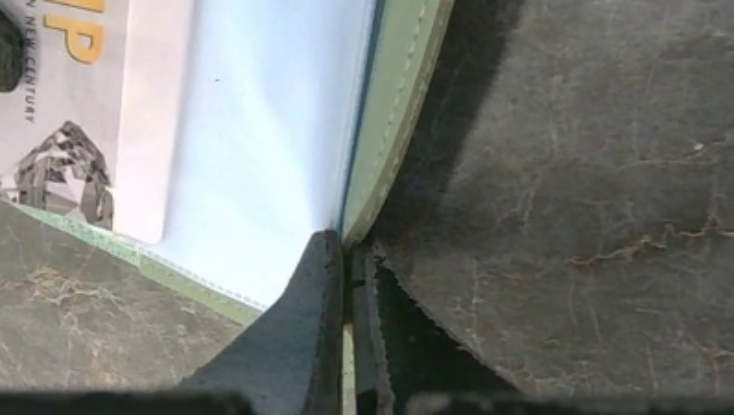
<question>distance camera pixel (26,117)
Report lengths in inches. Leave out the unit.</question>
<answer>6.4</answer>
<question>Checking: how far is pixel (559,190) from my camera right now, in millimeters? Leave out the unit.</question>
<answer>139</answer>
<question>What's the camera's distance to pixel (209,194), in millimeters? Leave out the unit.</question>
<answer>157</answer>
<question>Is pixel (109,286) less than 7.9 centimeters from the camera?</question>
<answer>nope</answer>
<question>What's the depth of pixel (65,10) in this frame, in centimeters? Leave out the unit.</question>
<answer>15.1</answer>
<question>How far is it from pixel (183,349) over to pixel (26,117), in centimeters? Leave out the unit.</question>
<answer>6.2</answer>
